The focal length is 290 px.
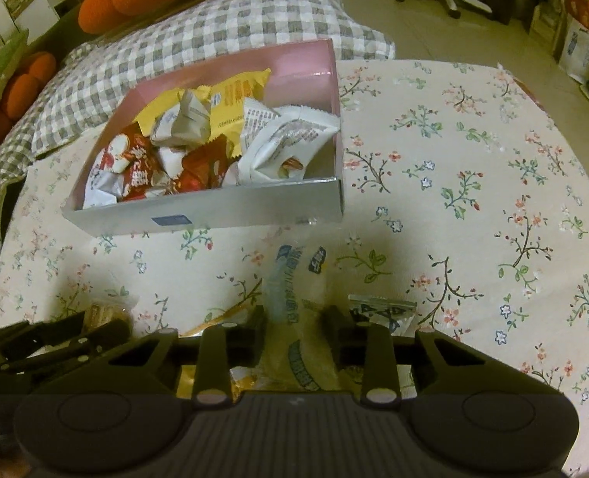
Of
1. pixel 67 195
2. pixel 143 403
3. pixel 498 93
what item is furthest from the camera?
pixel 67 195

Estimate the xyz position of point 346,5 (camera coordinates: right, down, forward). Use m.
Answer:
(0.273, -1.241, 1.140)

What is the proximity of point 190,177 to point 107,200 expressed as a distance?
0.291ft

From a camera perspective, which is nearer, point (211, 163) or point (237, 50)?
point (211, 163)

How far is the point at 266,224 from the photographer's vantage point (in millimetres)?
203

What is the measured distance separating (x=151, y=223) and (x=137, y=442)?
0.648 ft

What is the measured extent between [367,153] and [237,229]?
0.388ft

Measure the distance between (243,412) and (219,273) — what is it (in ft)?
0.49

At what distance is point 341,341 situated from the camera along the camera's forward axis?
9.4cm

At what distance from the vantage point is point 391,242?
0.18 metres

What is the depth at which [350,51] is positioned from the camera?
28.9 centimetres

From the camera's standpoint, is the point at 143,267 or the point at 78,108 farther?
the point at 78,108

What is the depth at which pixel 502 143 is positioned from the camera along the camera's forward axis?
0.21 metres

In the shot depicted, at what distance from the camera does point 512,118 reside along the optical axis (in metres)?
0.22

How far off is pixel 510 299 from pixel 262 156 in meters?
0.19

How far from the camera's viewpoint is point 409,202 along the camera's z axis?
194 millimetres

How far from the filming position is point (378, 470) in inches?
1.34

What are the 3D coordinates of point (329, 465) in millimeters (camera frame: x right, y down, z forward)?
(6, 37, 36)

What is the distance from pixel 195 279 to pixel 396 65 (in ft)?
1.01

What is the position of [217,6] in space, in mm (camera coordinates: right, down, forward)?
(-110, -334, 301)

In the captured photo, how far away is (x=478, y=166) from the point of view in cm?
19.9

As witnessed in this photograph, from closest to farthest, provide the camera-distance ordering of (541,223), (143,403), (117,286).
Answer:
(143,403) < (541,223) < (117,286)
